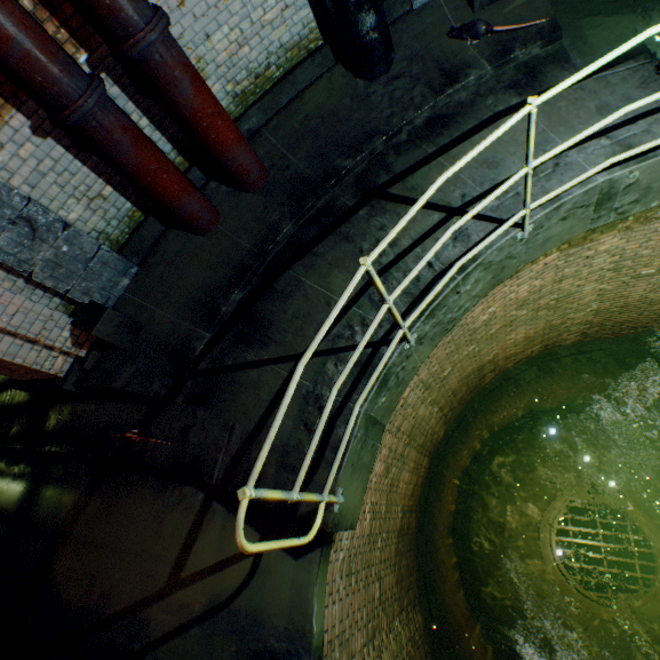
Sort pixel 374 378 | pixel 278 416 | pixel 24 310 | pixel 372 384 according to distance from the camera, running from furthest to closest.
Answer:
pixel 24 310, pixel 372 384, pixel 374 378, pixel 278 416

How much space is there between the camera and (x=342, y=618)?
3827 mm

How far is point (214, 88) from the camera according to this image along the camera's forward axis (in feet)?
14.0

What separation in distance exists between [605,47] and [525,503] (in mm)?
11934

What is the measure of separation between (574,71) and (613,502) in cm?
1169

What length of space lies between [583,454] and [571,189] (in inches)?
440

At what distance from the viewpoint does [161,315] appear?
4368 mm

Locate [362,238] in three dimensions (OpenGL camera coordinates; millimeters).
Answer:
(344, 985, -3877)

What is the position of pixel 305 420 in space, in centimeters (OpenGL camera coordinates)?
(-21, -80, -329)

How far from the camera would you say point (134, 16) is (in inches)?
117

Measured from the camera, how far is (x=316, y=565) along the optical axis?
10.6 feet

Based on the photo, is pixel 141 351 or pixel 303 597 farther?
pixel 141 351

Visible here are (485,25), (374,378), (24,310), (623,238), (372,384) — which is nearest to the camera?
(374,378)

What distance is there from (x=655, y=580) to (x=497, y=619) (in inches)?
165

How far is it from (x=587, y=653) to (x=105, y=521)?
40.9 ft

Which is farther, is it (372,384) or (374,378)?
(372,384)

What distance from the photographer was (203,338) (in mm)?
4069

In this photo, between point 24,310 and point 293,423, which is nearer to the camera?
point 293,423

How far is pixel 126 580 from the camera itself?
3.60m

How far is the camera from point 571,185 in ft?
9.55

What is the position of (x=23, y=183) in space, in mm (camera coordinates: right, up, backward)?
(-2974, 1427, -3526)

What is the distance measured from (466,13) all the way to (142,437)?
6.11m

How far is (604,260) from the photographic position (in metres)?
4.79
